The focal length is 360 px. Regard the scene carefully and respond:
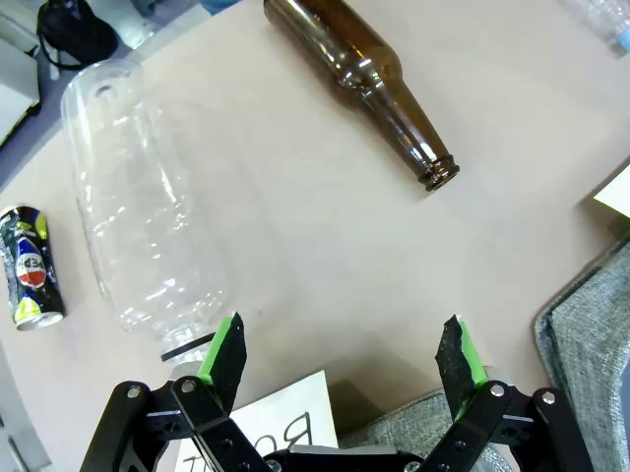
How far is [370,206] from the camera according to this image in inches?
9.56

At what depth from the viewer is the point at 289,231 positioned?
250mm

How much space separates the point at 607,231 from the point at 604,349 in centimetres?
12.9

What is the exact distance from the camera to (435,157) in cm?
20.4

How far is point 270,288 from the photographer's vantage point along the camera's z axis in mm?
249

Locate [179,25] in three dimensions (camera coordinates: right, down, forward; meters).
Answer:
(-0.630, -1.008, 1.367)

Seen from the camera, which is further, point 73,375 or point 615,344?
point 73,375

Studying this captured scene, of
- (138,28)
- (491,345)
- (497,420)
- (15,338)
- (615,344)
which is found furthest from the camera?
(138,28)

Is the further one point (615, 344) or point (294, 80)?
point (294, 80)

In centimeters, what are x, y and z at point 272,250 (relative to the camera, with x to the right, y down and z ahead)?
(-3.0, 0.6, 25.1)

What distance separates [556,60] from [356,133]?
0.638ft

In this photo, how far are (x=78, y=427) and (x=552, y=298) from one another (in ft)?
1.44

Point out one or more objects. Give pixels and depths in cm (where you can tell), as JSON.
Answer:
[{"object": "dark can", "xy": [31, 265], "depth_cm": 24.9}, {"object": "large clear bottle", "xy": [139, 215]}]

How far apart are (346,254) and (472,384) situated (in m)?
0.15

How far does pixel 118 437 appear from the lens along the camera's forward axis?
2.94 inches

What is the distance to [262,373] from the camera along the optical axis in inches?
9.63

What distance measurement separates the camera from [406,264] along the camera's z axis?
23.6cm

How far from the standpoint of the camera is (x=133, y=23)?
1.40 meters
